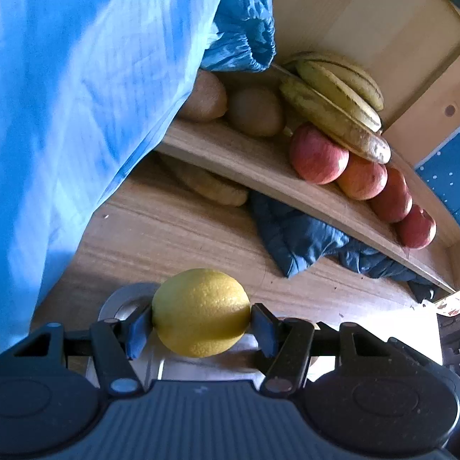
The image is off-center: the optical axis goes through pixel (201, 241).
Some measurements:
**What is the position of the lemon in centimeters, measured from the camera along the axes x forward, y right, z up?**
13.3, 0.1, -3.2

